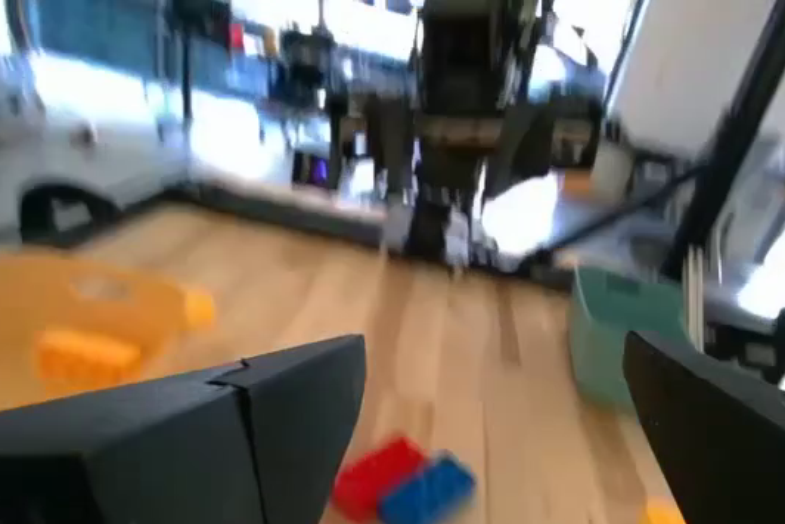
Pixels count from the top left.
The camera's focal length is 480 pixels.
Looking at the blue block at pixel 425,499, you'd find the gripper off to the right in this shot.
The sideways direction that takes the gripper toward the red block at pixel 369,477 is left.
